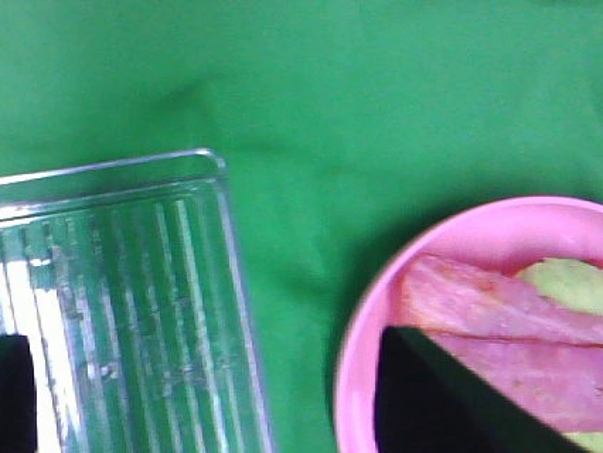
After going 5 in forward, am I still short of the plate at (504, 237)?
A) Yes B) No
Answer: A)
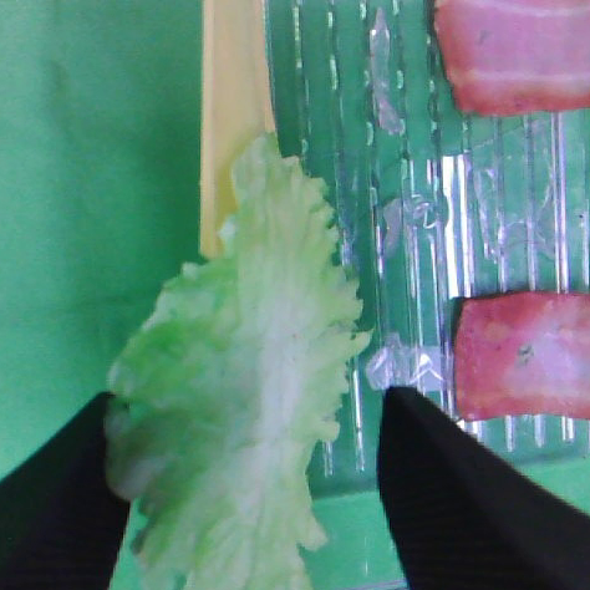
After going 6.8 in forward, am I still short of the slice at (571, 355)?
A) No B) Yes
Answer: A)
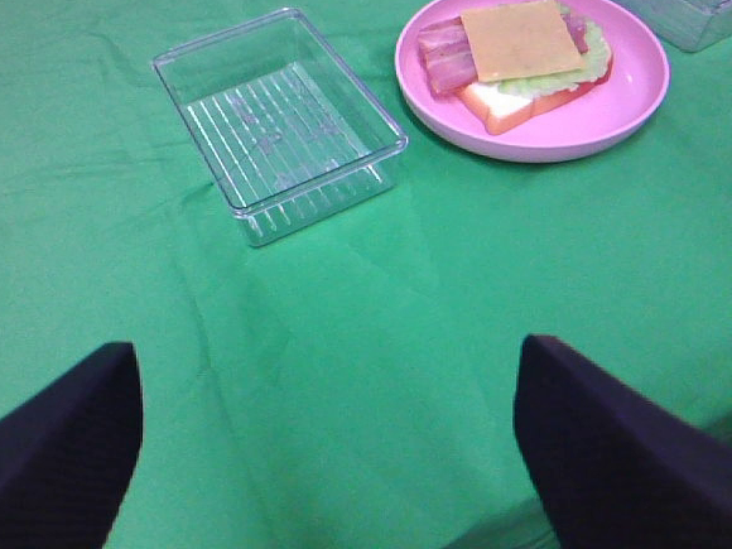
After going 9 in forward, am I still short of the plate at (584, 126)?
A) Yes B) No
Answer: A)
